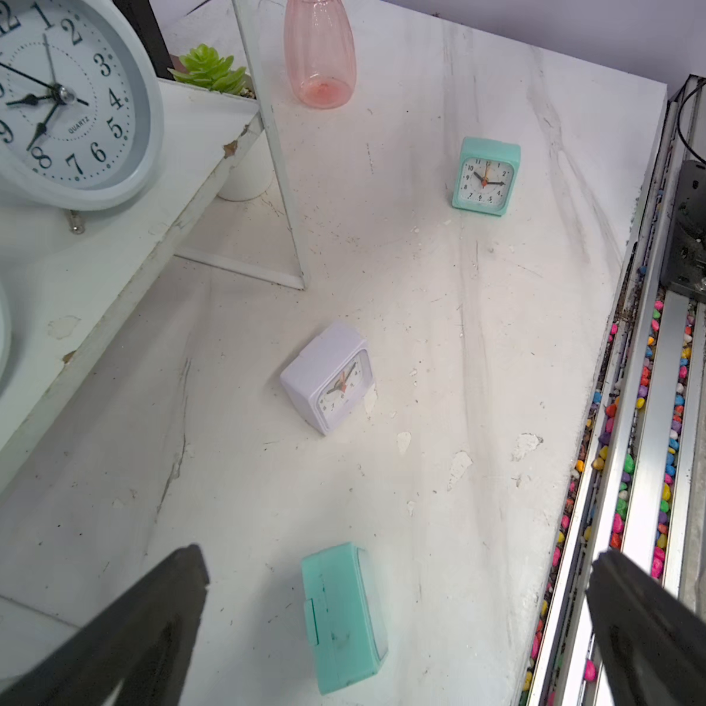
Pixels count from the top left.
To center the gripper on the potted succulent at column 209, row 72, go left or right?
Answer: Left.
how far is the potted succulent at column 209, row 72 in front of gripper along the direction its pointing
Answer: 13.9 inches.
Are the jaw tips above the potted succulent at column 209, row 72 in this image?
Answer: No.
